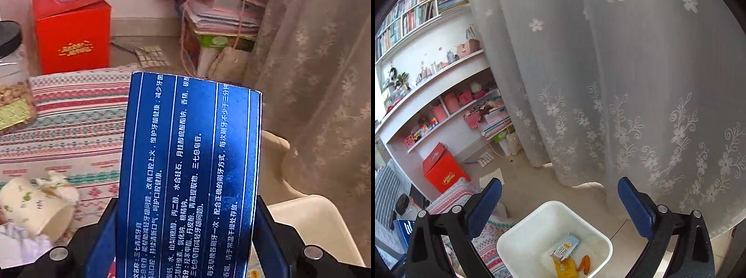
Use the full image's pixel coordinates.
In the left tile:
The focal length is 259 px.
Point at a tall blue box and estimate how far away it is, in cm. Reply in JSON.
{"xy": [191, 194], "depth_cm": 10.4}
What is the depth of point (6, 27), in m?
0.286
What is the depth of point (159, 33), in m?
1.215
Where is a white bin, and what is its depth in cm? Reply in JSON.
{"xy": [317, 223], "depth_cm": 39.8}
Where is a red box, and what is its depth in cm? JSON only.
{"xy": [72, 30], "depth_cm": 72.8}
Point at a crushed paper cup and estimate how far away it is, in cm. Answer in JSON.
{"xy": [41, 206], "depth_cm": 25.0}
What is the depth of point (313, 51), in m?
0.591
